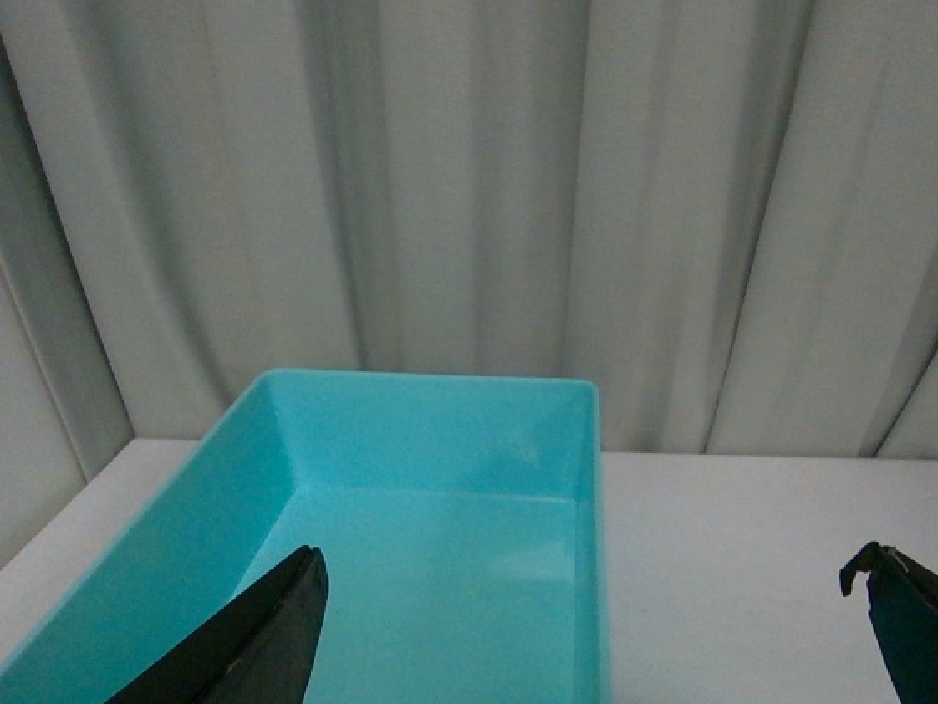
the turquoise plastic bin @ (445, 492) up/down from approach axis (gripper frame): down by 0.241 meters
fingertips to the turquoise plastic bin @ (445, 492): 0.418 meters
